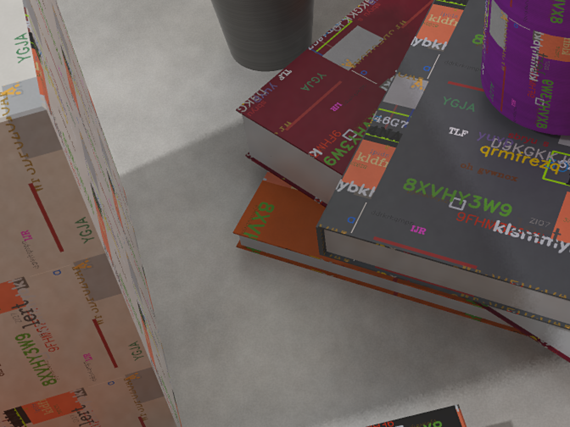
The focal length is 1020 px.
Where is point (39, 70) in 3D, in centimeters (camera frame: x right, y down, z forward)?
(-6.6, -3.8, 27.0)

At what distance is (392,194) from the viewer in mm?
415

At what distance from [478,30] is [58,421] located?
25.4cm

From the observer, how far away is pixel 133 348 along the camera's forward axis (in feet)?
1.157

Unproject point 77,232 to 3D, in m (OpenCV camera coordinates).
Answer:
(-0.061, 0.006, 0.299)

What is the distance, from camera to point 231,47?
560 millimetres

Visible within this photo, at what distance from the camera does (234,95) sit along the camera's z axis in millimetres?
554

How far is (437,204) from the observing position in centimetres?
40.9

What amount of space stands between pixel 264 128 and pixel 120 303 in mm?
168

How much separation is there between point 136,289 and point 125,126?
168mm

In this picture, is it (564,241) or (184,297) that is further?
(184,297)

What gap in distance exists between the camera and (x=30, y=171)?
27.5cm

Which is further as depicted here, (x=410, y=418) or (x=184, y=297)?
(x=184, y=297)

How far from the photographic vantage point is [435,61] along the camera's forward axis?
1.507ft

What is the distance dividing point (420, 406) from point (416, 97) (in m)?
0.133

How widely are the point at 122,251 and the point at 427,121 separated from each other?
145 mm

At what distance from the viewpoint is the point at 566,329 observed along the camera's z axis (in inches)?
16.09

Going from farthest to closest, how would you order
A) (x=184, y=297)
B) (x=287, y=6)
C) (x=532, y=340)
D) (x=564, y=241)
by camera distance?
(x=287, y=6), (x=184, y=297), (x=532, y=340), (x=564, y=241)

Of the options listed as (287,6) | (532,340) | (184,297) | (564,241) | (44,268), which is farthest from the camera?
(287,6)

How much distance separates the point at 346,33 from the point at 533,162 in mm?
133

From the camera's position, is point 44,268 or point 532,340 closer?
point 44,268

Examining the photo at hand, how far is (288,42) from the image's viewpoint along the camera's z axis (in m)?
0.547

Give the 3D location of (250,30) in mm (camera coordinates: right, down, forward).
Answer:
(-18, -96, 534)
